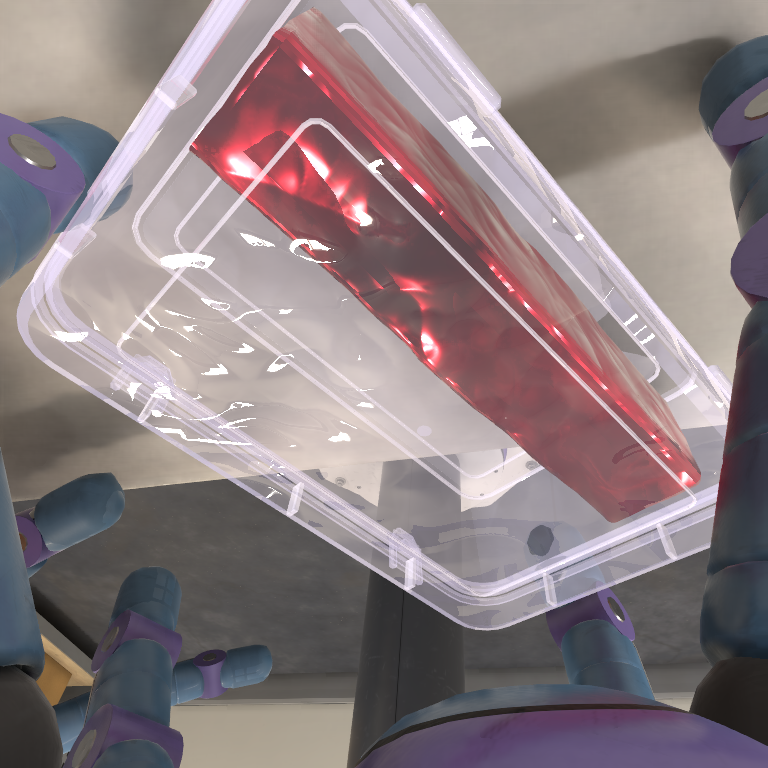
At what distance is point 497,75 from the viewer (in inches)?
5.40

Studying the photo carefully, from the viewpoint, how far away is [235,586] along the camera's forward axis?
171.6 centimetres

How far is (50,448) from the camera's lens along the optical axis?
0.238 m

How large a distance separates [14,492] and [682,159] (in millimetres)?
288

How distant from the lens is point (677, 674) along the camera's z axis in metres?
1.752

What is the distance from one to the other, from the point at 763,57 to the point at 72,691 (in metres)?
2.760

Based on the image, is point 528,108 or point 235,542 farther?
point 235,542

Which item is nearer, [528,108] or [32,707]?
[32,707]

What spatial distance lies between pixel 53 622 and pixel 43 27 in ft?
7.523

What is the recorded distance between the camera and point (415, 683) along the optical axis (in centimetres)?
72.7

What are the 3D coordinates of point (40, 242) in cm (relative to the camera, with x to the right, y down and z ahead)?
(-6.1, -2.5, 10.2)

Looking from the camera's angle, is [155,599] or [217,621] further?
[217,621]

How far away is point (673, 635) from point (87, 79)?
1965 mm

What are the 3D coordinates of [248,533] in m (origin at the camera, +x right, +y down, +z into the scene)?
(-0.364, 0.402, 1.540)

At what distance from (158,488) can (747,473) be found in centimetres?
153.9

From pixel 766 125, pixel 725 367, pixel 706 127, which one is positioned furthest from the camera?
pixel 725 367

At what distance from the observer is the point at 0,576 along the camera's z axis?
2.19 inches

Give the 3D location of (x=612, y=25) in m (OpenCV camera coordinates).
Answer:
(0.051, -0.081, 0.129)

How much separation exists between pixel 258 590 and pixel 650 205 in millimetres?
1760

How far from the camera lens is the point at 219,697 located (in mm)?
2051

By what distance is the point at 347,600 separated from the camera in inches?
67.36

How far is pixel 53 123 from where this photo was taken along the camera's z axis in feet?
0.387

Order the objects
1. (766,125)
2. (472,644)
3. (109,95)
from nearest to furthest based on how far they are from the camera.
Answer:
(766,125)
(109,95)
(472,644)
